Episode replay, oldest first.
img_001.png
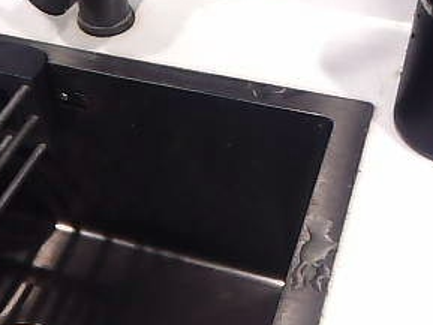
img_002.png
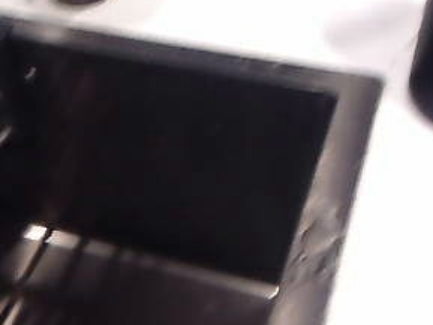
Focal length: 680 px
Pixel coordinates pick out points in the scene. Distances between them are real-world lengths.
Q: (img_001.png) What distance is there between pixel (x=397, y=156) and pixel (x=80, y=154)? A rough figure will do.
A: 28 centimeters
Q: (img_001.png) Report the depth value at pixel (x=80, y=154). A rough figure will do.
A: 60 centimeters
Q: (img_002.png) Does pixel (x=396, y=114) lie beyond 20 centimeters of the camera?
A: yes
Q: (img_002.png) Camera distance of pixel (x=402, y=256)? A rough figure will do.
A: 33 centimeters
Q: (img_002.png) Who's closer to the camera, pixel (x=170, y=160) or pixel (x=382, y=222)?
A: pixel (x=382, y=222)
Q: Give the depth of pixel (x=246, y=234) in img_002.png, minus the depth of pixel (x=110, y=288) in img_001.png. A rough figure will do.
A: -11 centimeters
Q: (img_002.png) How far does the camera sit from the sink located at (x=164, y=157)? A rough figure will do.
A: 50 centimeters
